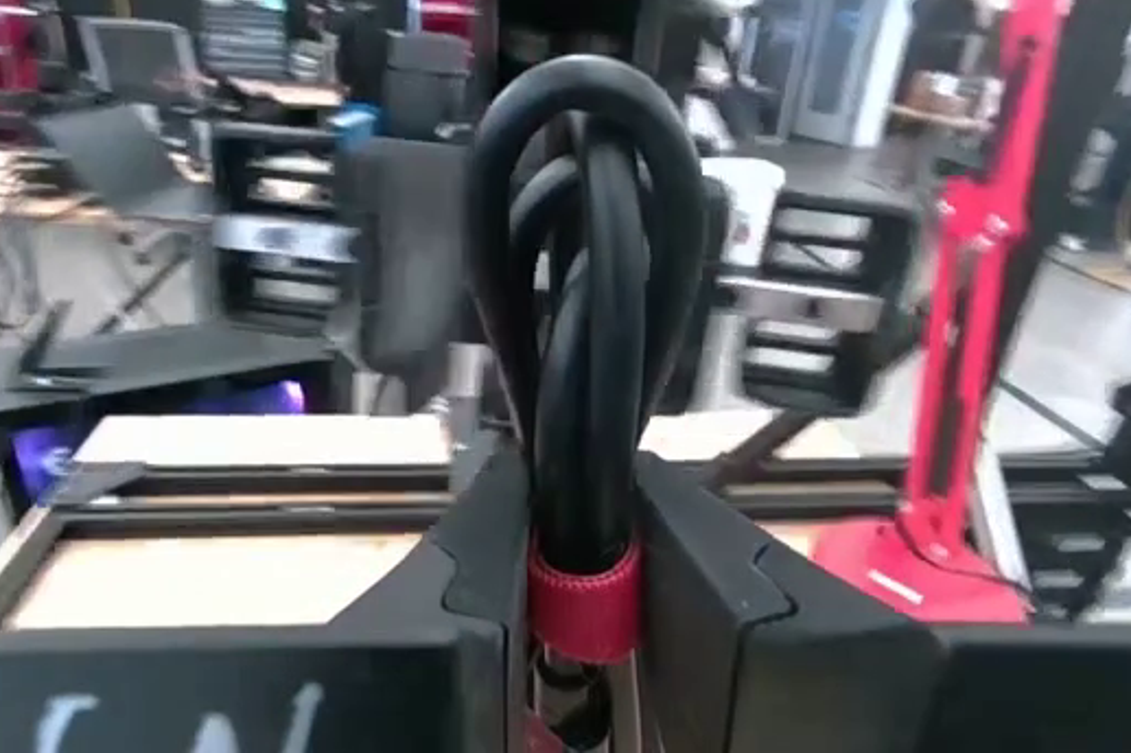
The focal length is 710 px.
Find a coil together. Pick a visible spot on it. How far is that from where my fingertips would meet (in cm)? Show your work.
Where the fingertips would meet: pixel (581, 489), depth ≈ 11.0 cm
Coil together: pixel (604, 209), depth ≈ 8.2 cm
Ahead = object depth - fingertip depth = 8.2 - 11.0 = -2.8 cm
Right of the fingertips ≈ 0.0 cm
Down from the fingertips ≈ -3.7 cm
Distance = √(ahead² + right² + down²) = √((-2.8)² + 0.0² + (-3.7)²) = 4.6 cm
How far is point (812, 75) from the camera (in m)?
4.91
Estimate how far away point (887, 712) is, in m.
0.04
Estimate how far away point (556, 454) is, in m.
0.09
